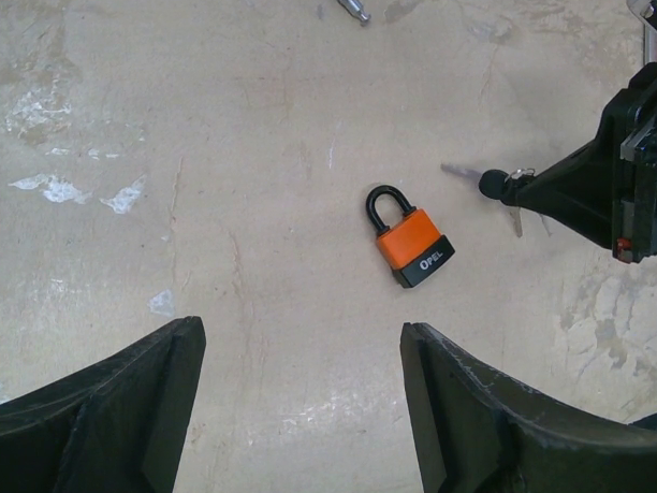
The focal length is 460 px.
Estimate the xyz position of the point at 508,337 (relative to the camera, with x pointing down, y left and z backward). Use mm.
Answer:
(74, -146, -375)

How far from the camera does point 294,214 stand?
323 mm

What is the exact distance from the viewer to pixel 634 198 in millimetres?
243

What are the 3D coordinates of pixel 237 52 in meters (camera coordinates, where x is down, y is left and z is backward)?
(-0.133, 0.062, -0.316)

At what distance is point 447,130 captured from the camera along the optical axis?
367mm

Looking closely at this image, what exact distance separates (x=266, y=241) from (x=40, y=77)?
0.169 meters

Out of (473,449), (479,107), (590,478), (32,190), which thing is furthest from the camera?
(479,107)

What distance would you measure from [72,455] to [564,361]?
407 mm

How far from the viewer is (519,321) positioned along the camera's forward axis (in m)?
0.379

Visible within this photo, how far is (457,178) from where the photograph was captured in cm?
36.8

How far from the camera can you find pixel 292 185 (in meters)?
0.323

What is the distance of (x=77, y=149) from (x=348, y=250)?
0.187 metres

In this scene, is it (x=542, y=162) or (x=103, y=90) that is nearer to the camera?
(x=103, y=90)

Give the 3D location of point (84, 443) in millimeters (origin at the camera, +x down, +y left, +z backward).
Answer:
(32, 39, -73)

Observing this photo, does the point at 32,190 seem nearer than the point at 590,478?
No

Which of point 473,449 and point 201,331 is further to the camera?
point 201,331

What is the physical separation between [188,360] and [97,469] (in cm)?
5.4

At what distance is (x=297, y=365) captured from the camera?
31.8 centimetres

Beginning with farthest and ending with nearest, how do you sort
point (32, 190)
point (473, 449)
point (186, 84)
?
point (186, 84) → point (32, 190) → point (473, 449)

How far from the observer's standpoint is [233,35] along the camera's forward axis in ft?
1.038

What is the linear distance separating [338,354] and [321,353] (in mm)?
13

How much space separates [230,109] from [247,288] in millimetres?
122

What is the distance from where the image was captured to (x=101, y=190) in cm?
28.4
